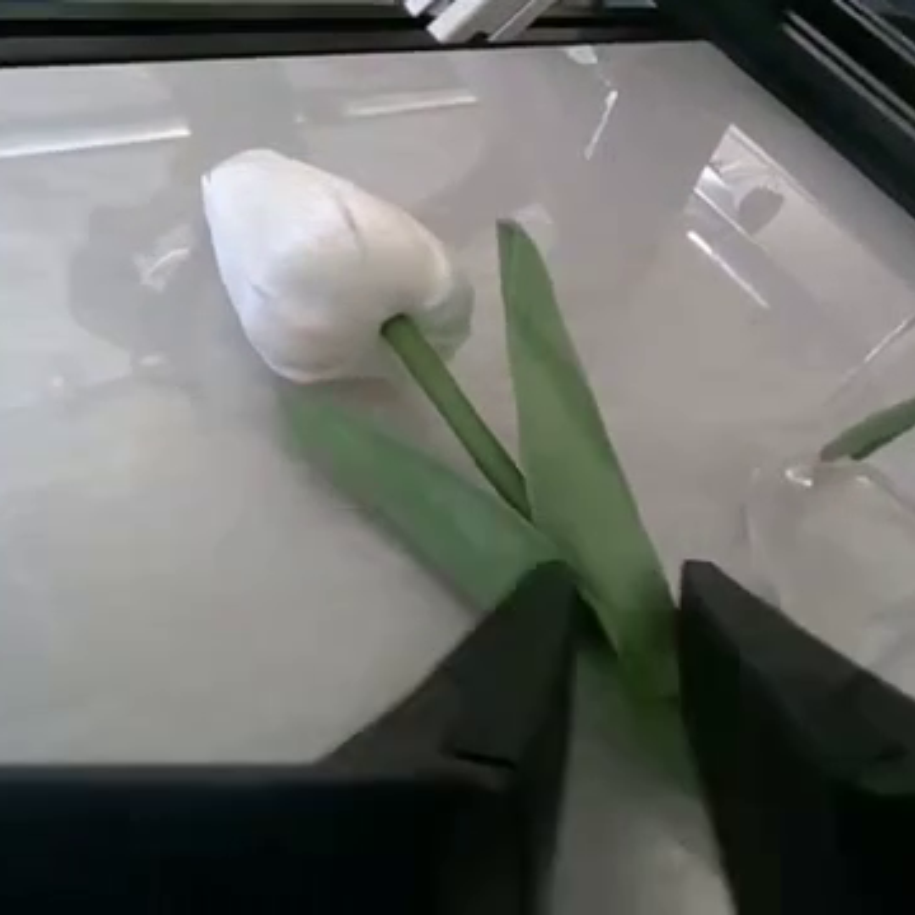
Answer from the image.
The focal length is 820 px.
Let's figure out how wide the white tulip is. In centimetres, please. I'd say 3.1 cm.
